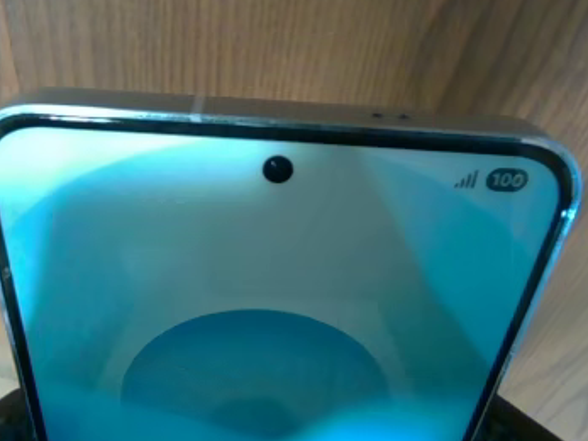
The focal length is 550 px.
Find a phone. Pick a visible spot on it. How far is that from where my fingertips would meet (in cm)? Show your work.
Where the fingertips would meet: at (240, 424), depth ≈ 9.5 cm
Phone: at (273, 260), depth ≈ 7.3 cm
Forward = object depth - fingertip depth = 7.3 - 9.5 = -2.2 cm
Right of the fingertips ≈ 0.5 cm
Down from the fingertips ≈ -3.0 cm
Distance = √(forward² + right² + down²) = √((-2.2)² + 0.5² + (-3.0)²) = 3.8 cm
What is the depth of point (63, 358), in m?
0.08
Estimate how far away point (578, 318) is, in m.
0.39
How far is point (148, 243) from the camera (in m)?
0.07
